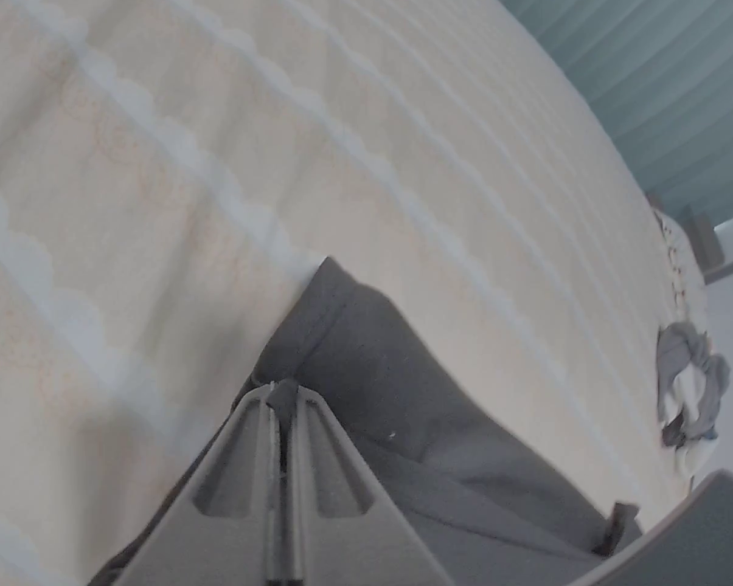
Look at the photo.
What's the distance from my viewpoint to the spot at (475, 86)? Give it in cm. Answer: about 29.9 centimetres
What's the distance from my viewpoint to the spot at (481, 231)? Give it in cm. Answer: about 21.7 centimetres
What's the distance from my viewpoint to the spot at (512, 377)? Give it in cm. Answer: about 20.1 centimetres
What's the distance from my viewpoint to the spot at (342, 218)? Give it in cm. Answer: about 14.8 centimetres
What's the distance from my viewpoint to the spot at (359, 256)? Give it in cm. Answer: about 14.9 centimetres
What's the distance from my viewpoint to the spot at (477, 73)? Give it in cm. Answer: about 31.6 centimetres
